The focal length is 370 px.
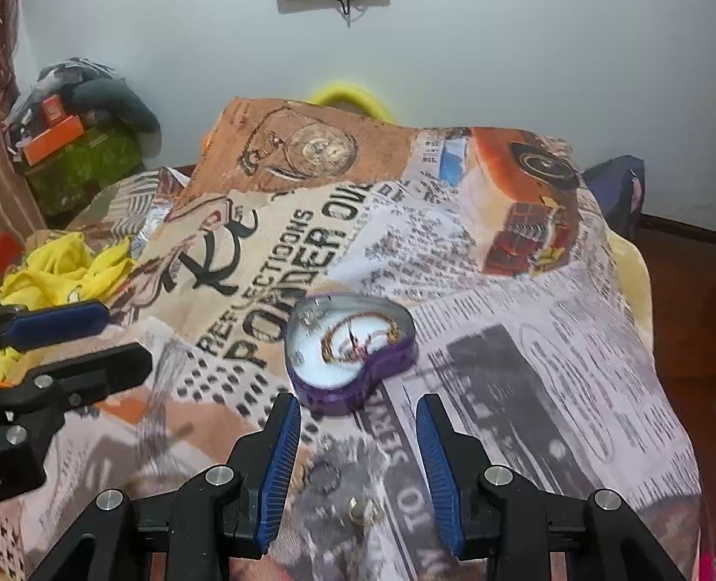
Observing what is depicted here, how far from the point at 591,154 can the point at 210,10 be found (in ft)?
5.404

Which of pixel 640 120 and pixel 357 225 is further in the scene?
pixel 640 120

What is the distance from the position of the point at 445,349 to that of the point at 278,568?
0.659 ft

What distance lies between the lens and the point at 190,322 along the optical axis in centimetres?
30.7

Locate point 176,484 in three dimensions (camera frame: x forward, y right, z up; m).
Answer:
(0.188, -0.112, -0.118)

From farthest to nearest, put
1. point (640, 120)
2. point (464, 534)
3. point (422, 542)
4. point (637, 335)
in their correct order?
point (640, 120) > point (637, 335) > point (422, 542) > point (464, 534)

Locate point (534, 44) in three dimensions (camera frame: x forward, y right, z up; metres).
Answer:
(1.030, 0.637, 0.904)

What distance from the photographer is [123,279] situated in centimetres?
52.8

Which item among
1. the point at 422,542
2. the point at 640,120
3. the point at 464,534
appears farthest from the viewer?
the point at 640,120

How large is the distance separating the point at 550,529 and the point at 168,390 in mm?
265

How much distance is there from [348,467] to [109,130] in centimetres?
174.9

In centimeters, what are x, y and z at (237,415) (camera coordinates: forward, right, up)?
(24.6, -8.6, -8.9)

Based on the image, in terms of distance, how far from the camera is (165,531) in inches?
2.34

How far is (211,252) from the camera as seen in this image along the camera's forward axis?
0.378m

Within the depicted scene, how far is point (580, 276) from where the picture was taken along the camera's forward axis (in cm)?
35.8

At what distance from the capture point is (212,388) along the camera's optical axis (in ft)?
0.837

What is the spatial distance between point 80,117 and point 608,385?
1.784 m

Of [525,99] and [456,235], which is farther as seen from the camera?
[525,99]

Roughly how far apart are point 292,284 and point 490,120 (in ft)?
4.209

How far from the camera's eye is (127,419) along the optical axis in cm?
21.2

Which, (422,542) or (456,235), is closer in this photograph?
(422,542)

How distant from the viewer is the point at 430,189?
1.836ft

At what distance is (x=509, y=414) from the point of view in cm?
23.1
